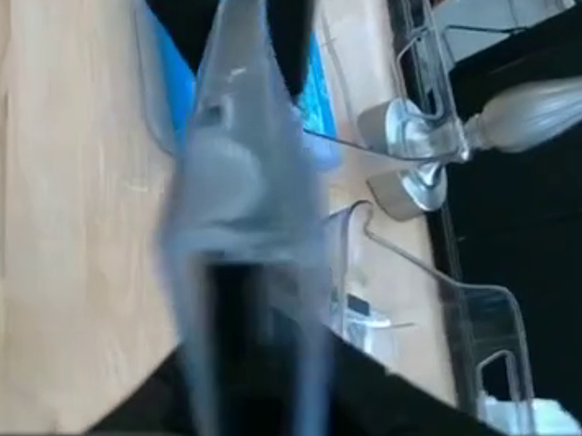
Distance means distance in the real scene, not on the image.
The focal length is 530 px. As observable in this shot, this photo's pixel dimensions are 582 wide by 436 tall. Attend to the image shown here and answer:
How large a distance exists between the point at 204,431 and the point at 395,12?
72.9 centimetres

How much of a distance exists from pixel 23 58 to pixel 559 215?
1.710 metres

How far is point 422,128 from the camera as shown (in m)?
0.581

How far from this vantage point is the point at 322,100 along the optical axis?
47.3cm

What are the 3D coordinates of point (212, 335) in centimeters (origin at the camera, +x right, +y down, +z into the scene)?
(-1.0, 1.5, 6.7)

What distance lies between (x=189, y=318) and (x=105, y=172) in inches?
10.10

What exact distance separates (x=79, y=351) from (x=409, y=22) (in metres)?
0.608

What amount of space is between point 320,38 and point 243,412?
0.522m

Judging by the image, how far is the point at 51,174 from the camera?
0.273 metres

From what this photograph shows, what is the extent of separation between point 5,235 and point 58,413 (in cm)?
9.2

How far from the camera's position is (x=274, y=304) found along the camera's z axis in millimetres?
68

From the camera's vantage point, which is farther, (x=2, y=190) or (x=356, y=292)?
(x=356, y=292)

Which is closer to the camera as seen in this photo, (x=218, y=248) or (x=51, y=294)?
(x=218, y=248)

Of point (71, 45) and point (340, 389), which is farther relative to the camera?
point (71, 45)

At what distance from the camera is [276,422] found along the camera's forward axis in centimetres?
7.0

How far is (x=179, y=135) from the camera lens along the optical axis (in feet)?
1.174

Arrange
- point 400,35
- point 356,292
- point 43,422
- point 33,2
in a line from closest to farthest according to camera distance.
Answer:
point 43,422
point 33,2
point 356,292
point 400,35

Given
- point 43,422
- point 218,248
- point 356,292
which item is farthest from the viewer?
point 356,292

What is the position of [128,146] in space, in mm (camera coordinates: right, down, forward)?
(-100, -44, 321)

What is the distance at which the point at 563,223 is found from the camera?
1.707 m

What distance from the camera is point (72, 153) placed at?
0.287 meters

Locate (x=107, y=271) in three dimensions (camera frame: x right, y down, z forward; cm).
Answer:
(-10.2, 3.0, 28.7)

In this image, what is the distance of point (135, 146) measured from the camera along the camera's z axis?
325mm
